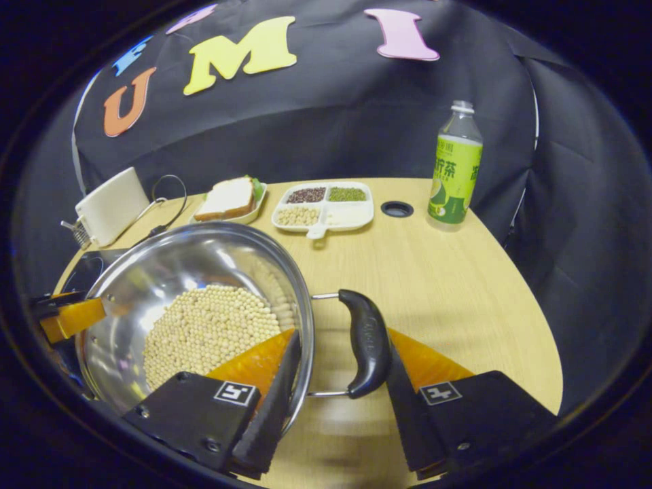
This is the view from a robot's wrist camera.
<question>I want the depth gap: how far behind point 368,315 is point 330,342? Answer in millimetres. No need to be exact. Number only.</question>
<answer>55</answer>
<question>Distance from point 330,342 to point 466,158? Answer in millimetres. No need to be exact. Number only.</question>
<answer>277</answer>
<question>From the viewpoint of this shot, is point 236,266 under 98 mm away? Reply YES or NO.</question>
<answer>NO</answer>
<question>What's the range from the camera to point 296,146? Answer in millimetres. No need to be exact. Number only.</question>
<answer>543</answer>
